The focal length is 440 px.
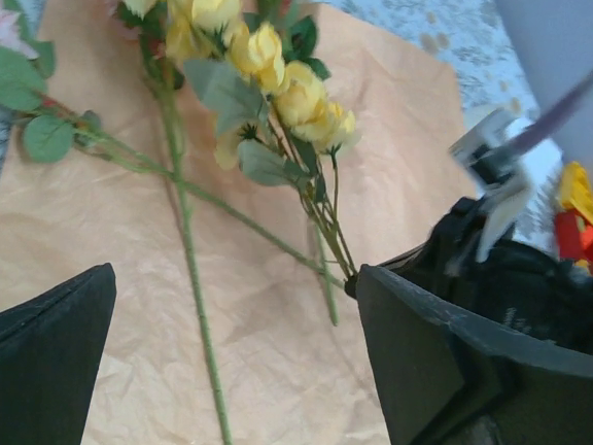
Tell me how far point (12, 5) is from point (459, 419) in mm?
377

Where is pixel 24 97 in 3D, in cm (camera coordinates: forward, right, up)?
(27.4, -18.2, 8.4)

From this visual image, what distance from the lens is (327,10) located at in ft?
1.588

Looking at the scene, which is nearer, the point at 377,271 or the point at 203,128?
the point at 377,271

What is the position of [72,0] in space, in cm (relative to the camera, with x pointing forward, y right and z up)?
(35.2, -19.0, 18.9)

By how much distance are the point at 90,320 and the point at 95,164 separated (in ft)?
0.792

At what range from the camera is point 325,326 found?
1.387ft

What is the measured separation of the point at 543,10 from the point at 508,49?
0.271ft

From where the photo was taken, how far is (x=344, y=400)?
16.25 inches

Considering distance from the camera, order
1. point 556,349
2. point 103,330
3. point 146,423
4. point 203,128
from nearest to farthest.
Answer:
point 556,349 → point 103,330 → point 146,423 → point 203,128

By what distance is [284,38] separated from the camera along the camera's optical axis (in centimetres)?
45.2

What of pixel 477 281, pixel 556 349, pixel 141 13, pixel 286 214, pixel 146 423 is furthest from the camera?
pixel 286 214

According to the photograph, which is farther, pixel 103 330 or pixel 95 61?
pixel 95 61

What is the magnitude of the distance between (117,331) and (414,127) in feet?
1.329

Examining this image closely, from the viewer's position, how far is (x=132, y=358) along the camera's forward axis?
302 mm

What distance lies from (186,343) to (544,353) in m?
0.292

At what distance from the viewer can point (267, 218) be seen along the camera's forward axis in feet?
1.350

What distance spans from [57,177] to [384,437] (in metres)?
0.370

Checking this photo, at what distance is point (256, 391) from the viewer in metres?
0.363

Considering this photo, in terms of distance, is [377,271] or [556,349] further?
[377,271]

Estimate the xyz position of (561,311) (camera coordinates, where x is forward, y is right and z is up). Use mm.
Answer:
(260, 144, -49)

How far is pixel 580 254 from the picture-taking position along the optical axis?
2.267 feet

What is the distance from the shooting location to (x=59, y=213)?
0.982 feet
